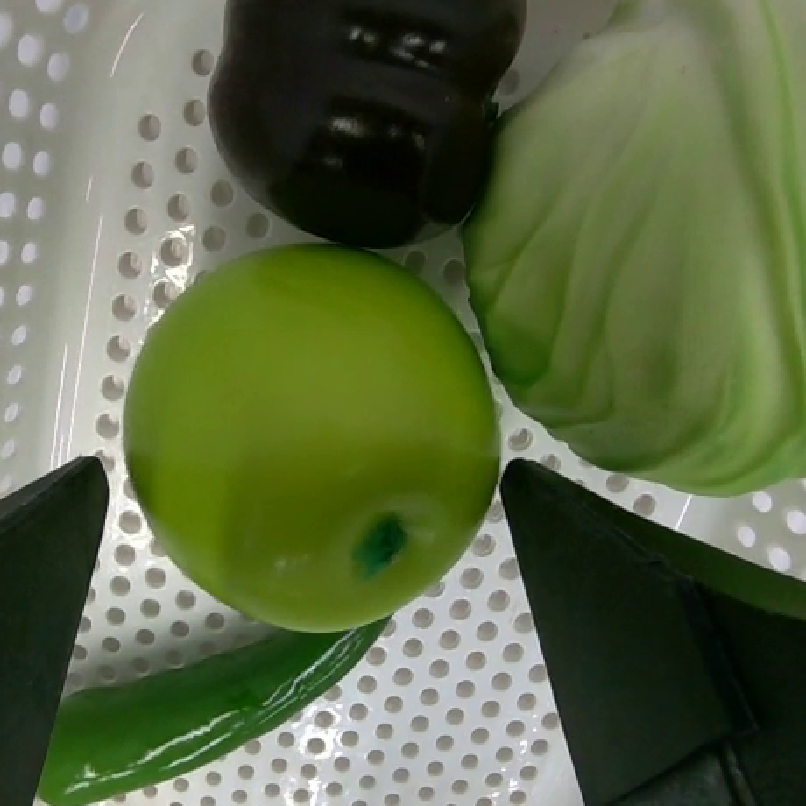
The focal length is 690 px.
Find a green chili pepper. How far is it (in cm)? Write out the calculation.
Position in the image: (195, 721)
Edge pixels: (199, 660), (227, 752)
Span in pixels = √((227 - 199)² + (752 - 660)²) = 96 px
Real span ≈ 2.8 cm
Distance from the camera = focal length · real span / span in pixels = 690 · 2.8 / 96 = 20.1 cm
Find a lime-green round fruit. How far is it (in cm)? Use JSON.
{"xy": [312, 435], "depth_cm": 12.1}
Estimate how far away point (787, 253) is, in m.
0.099
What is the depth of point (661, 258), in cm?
10.6
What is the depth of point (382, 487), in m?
0.123
